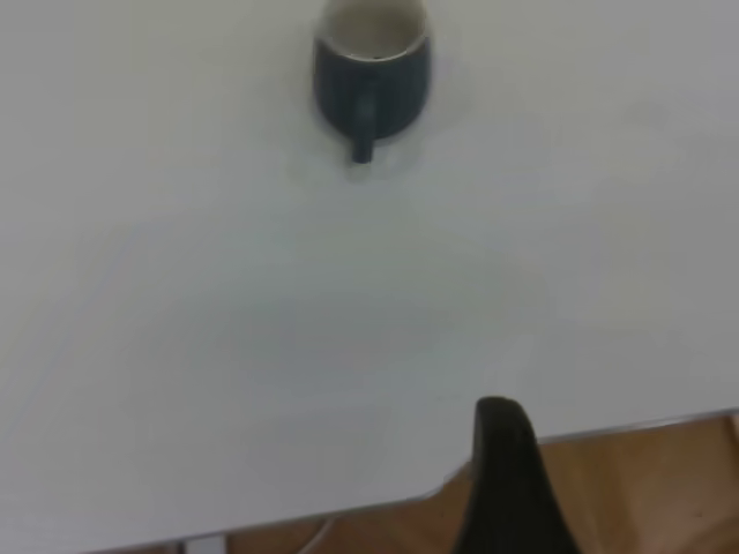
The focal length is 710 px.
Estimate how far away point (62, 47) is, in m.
0.60
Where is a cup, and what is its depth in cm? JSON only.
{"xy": [372, 69], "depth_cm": 49.4}
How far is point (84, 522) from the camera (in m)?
0.45
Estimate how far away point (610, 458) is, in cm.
139.8
